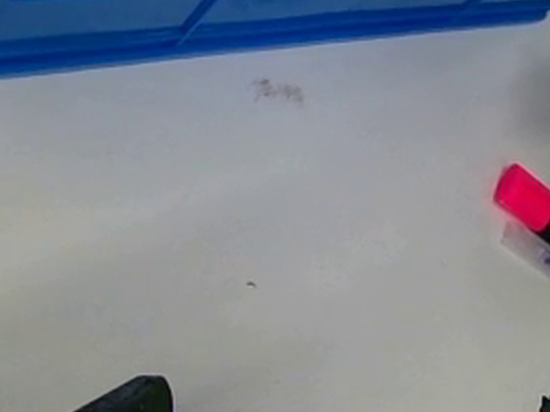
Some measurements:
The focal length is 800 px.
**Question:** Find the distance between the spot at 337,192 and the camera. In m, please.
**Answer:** 0.40 m

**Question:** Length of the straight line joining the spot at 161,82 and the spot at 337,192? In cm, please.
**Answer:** 10 cm

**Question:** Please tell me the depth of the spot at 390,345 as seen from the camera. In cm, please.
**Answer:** 39 cm

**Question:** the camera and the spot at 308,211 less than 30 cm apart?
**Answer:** no

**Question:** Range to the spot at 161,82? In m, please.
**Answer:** 0.37 m

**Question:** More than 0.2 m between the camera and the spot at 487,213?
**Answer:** yes

